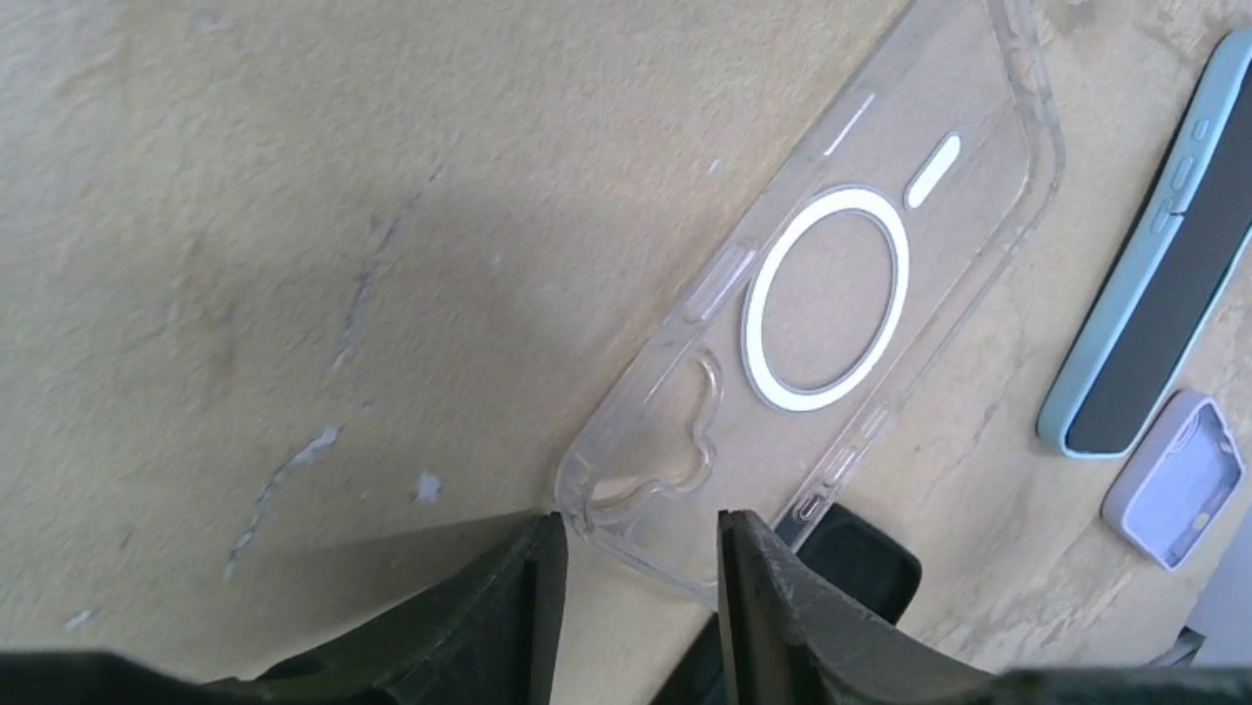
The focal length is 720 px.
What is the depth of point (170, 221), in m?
0.09
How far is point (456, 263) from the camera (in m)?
0.12
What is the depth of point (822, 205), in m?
0.16
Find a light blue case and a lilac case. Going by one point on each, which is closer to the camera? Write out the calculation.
Light blue case: at (1211, 107), depth: about 22.7 cm
Lilac case: at (1181, 474), depth: about 38.2 cm
Comparison: 22.7 < 38.2
Closer: light blue case
